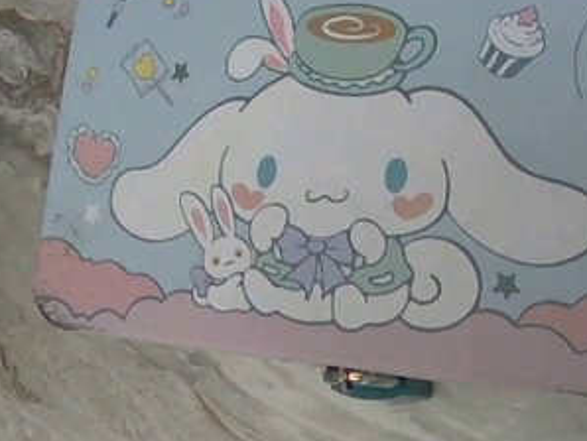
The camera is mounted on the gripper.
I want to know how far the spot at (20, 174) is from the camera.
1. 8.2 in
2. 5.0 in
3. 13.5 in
3.
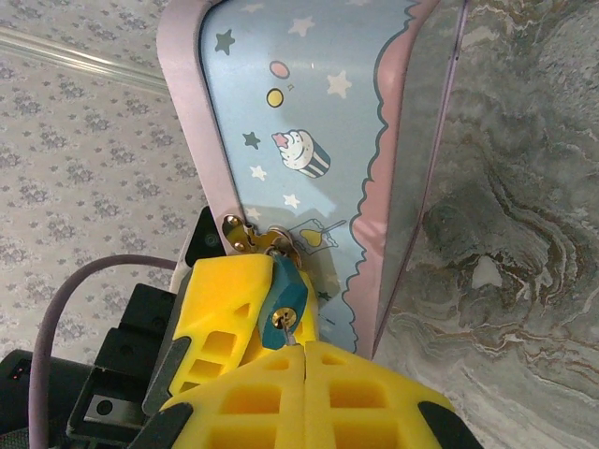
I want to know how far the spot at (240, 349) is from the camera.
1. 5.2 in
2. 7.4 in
1.
